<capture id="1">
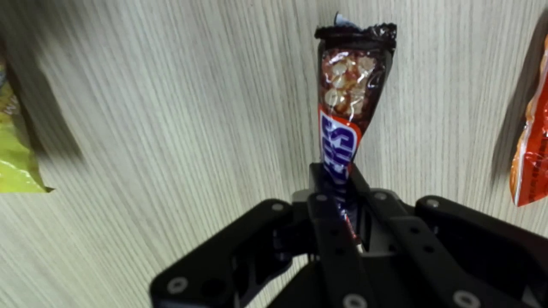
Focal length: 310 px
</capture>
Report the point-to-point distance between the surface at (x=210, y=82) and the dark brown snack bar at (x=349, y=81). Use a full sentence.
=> The distance from the surface at (x=210, y=82) to the dark brown snack bar at (x=349, y=81) is 9.3 centimeters.
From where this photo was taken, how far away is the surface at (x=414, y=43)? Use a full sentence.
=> The camera sees the surface at (x=414, y=43) at a depth of 17.9 centimeters.
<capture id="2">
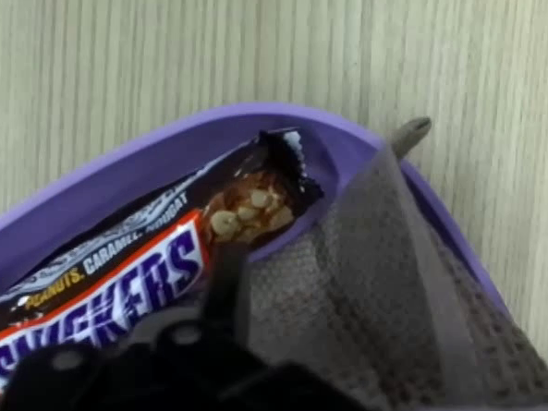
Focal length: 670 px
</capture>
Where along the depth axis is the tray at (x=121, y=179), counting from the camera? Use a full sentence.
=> From where the picture was taken, the tray at (x=121, y=179) is about 21.3 centimeters away.
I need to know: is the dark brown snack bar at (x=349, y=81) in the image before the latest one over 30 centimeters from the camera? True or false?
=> False.
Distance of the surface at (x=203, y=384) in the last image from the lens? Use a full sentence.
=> The distance between the lens and the surface at (x=203, y=384) in the last image is 9.8 centimeters.
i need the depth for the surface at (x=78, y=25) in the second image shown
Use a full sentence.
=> The camera is separated from the surface at (x=78, y=25) in the second image shown by 23.1 centimeters.
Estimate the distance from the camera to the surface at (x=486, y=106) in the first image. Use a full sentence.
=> The surface at (x=486, y=106) in the first image has a depth from the camera of 19.8 centimeters.
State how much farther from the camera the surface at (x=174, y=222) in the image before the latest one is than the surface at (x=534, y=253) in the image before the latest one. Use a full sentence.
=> The depth gap between the surface at (x=534, y=253) in the image before the latest one and the farther surface at (x=174, y=222) in the image before the latest one is 15.2 centimeters.
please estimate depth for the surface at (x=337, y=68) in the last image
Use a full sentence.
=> The surface at (x=337, y=68) in the last image lies at roughly 23.0 centimeters from the camera.
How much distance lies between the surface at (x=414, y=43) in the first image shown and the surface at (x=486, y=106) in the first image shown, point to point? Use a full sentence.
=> A string stretched from the surface at (x=414, y=43) in the first image shown to the surface at (x=486, y=106) in the first image shown would measure 6.6 centimeters.
